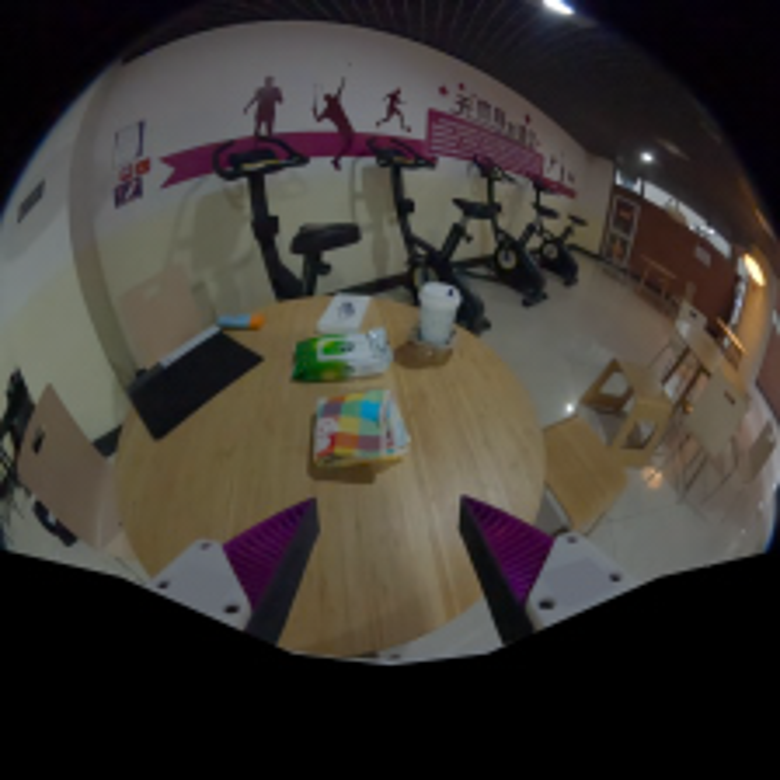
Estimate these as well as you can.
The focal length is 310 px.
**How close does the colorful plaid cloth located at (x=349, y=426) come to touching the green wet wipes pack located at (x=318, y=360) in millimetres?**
97

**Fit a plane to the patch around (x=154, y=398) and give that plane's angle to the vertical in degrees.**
87

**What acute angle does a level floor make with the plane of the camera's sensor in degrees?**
48

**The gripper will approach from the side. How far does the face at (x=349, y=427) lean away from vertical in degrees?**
79

